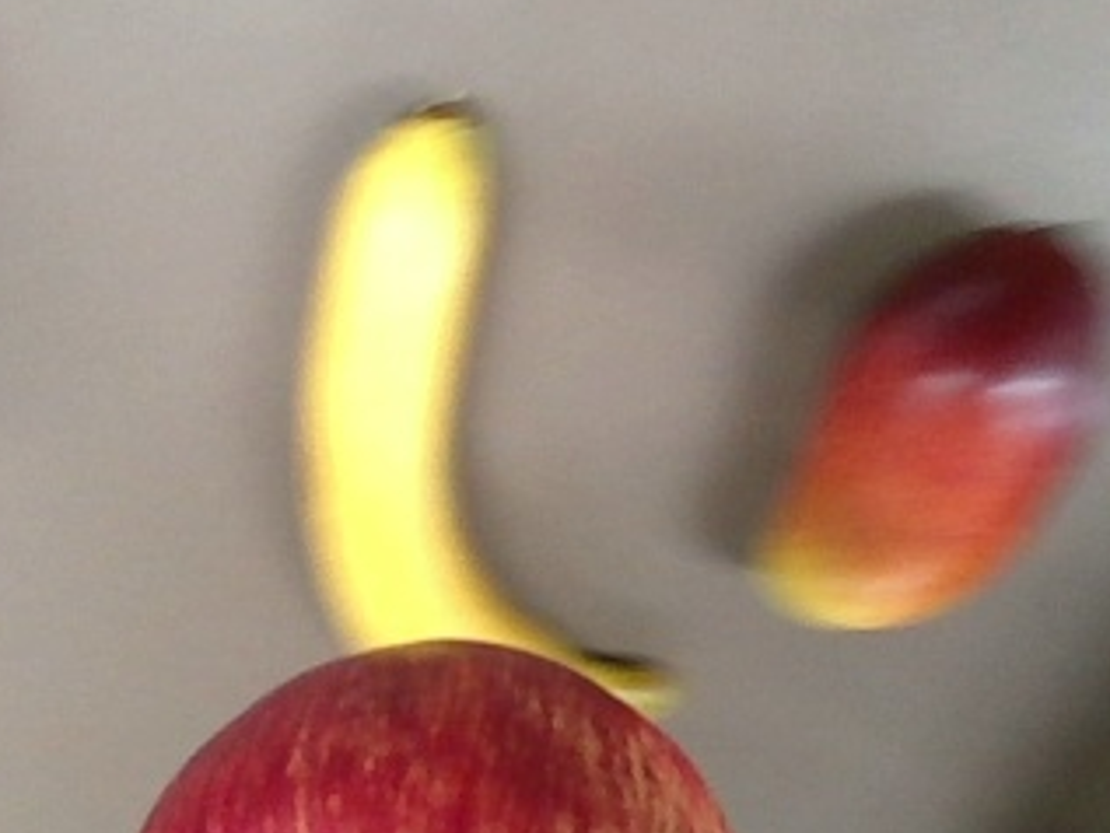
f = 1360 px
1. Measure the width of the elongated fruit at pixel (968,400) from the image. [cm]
6.5
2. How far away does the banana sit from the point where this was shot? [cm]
36.9
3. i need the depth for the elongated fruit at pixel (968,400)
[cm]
33.4
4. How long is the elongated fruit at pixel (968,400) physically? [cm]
12.0
